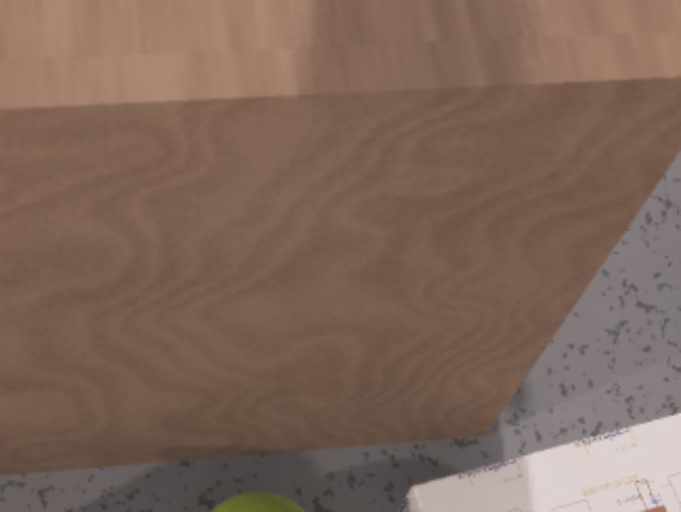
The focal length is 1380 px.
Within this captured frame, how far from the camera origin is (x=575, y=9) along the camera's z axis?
1.503 ft

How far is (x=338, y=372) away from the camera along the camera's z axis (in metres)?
0.635

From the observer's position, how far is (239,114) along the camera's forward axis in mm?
431

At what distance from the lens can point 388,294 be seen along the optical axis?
567 mm

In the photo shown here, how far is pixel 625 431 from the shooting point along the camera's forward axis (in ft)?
2.341

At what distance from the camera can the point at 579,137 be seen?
1.560ft

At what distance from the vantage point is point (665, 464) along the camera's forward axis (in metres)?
0.708
